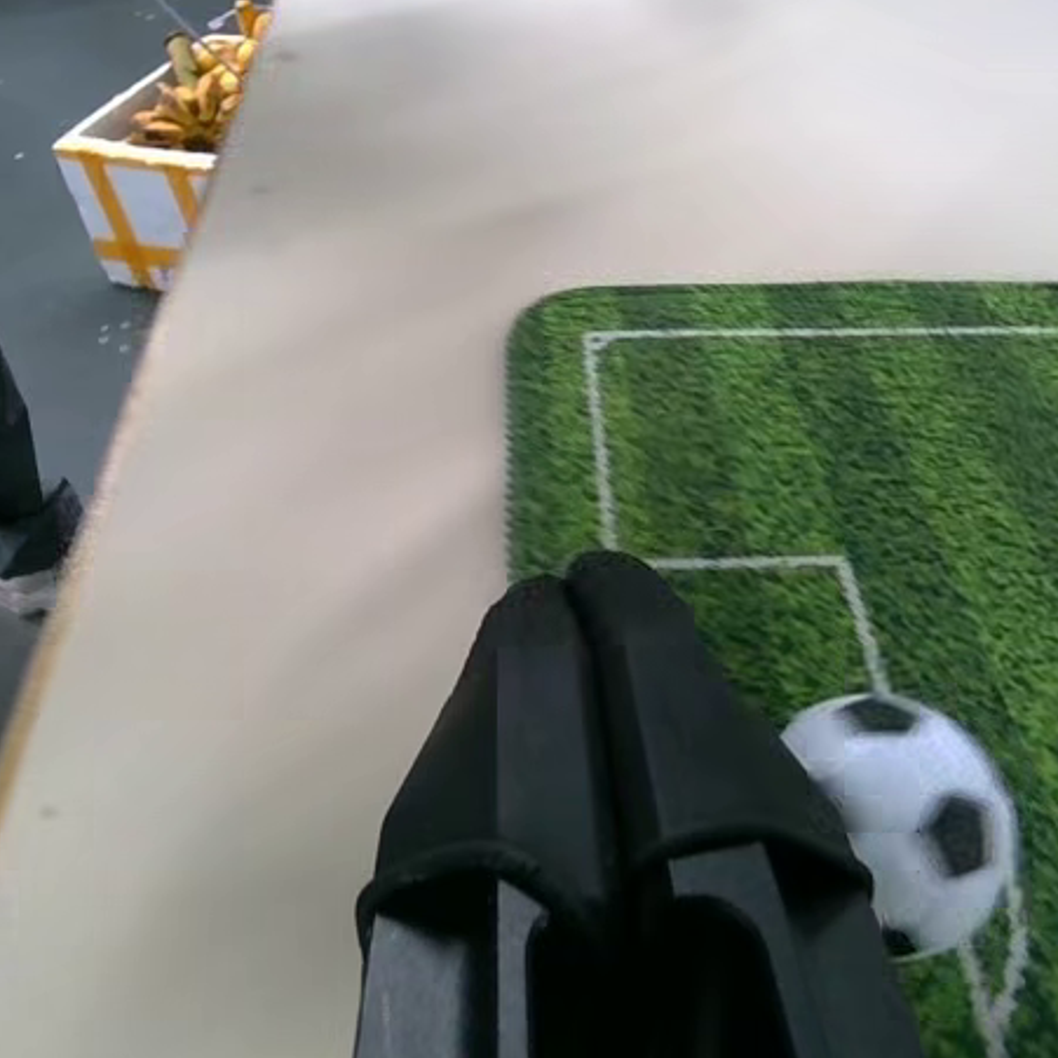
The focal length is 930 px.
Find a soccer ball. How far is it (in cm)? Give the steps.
Position in the image: (916, 789)
Opposite edges: (860, 696), (977, 928)
Span in pixels = √((977 − 860)² + (928 − 696)²) = 260 px
True span ≈ 2.4 cm
Depth = focal length × true span / span in pixels = 930 × 2.4 / 260 = 8.6 cm
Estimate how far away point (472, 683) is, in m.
0.074
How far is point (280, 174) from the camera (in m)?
0.194
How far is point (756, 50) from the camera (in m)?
0.231
